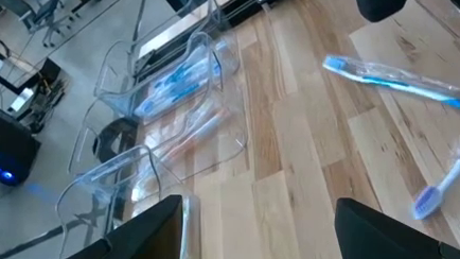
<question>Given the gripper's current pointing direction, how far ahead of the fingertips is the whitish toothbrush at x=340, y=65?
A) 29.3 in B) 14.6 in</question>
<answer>B</answer>
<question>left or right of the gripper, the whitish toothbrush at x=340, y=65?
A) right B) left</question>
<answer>A</answer>
